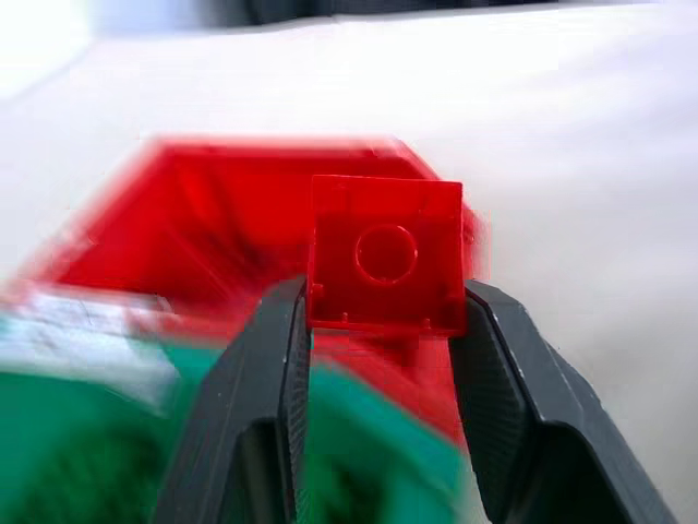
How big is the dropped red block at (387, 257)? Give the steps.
Real size: about 3.2 cm
Opposite edges: (384, 332), (392, 179)
Size in pixels = sqrt((392 - 384)^2 + (332 - 179)^2) = 153 px
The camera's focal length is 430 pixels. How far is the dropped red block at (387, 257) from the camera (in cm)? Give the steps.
Distance = focal length * real size / size in pixels = 430 * 3.2 / 153 = 9.0 cm
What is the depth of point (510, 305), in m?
0.078
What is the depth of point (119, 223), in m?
0.203
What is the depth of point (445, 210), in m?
0.093
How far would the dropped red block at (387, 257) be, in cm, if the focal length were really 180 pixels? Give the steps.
Distance = focal length * real size / size in pixels = 180 * 3.2 / 153 = 3.8 cm
